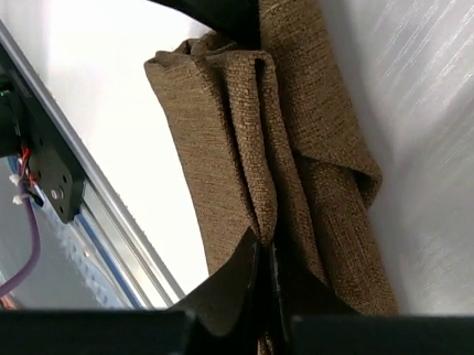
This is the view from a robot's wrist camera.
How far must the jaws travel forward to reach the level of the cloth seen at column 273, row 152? 0.7 centimetres
